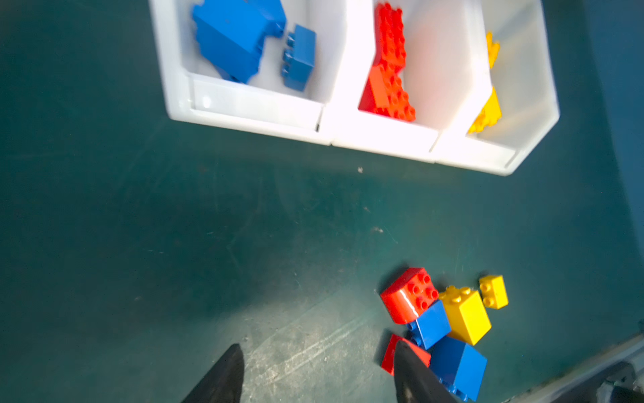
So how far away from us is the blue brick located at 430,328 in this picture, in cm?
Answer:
21.8 cm
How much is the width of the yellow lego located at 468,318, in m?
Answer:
0.037 m
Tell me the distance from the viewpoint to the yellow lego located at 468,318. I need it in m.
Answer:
0.218 m
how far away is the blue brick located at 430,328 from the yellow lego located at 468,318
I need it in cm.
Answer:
3.8 cm
